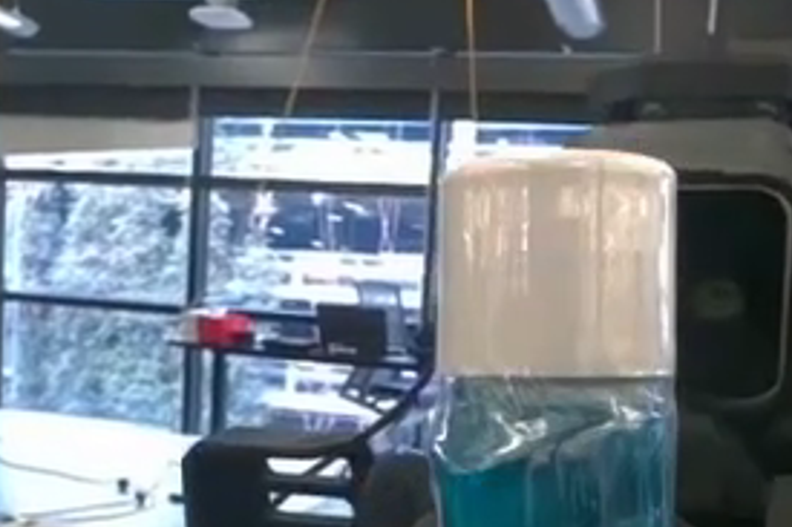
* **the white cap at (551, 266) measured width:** 2.3 cm
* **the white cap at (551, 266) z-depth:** 8.6 cm
